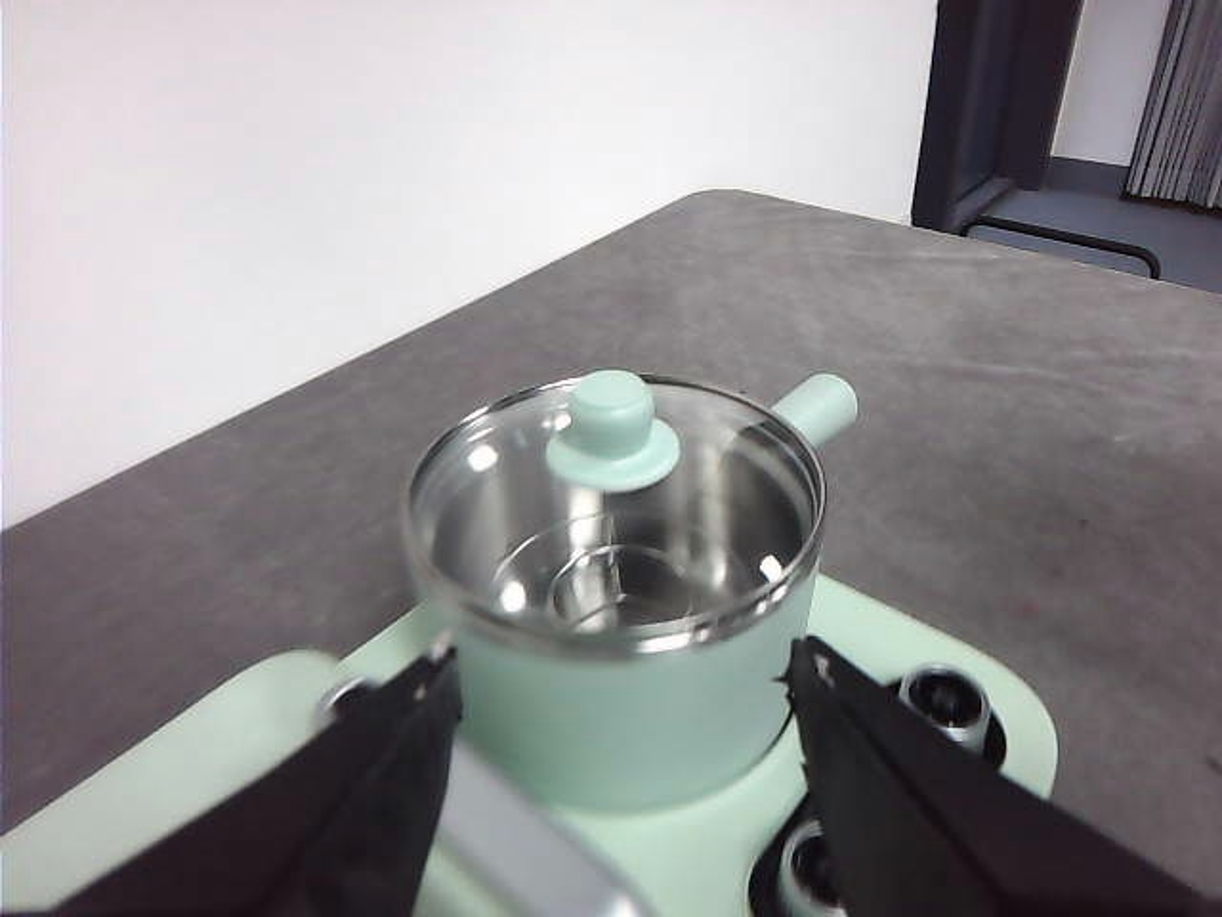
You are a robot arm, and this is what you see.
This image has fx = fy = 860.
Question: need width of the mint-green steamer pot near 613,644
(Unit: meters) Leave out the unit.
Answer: 0.134

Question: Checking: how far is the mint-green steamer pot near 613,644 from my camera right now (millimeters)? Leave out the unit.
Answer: 270

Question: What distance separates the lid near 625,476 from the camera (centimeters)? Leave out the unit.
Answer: 30.2

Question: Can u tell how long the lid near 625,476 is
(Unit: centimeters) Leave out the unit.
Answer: 15.5

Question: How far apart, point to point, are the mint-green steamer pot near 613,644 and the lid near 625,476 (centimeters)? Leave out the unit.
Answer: 6.1

